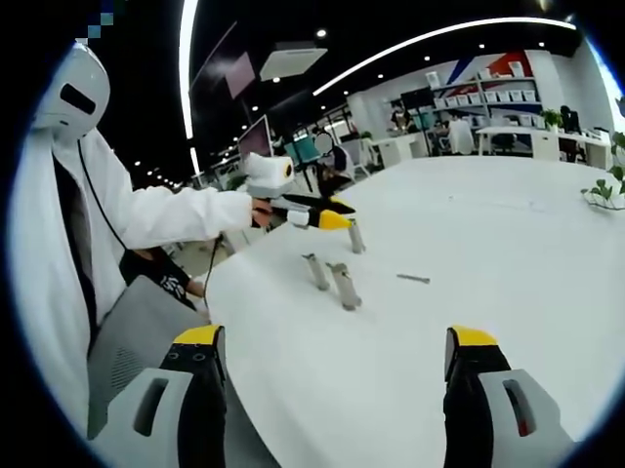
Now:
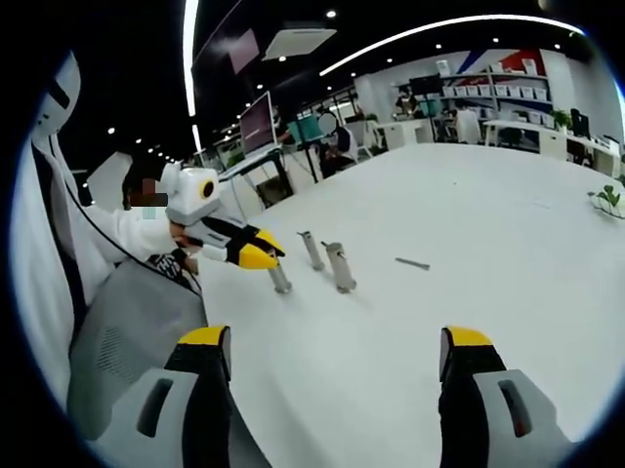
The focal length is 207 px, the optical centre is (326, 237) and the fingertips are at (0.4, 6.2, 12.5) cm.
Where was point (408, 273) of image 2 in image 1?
[410, 288]
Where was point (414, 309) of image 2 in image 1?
[417, 320]
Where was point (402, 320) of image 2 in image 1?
[406, 331]
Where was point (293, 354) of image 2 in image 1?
[302, 367]
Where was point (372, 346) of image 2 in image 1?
[378, 358]
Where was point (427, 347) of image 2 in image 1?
[430, 356]
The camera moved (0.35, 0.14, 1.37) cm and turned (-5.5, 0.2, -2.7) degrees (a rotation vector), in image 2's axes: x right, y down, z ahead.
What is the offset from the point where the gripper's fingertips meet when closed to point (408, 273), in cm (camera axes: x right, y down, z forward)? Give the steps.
Same point in image 1: (410, 288)
Lens distortion: small
Corrected for the turn = (410, 288) rotated by (5.5, -0.2, 2.7) degrees = (406, 271)
Parallax in x = 406 − 408 = -2 px, too small to triangulate
Depth ≈ 25.1 cm
Right of the camera ≈ 10.7 cm
Down from the camera ≈ 4.7 cm
Offset = (right, down, depth) − fingertips = (10.7, 4.7, 25.1) − (0.4, 6.2, 12.5) = (10.3, -1.5, 12.6) cm
Would closing now pinch that exact spot? no
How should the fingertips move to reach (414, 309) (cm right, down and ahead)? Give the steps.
Same point in image 1: (417, 320)
Lens distortion: too large to triangulate
Depth ≈ 20.2 cm
Right of the camera ≈ 9.6 cm
Down from the camera ≈ 7.9 cm
Offset = (right, down, depth) − fingertips = (9.6, 7.9, 20.2) − (0.4, 6.2, 12.5) = (9.2, 1.7, 7.7) cm
Would closing now pinch that exact spot? no
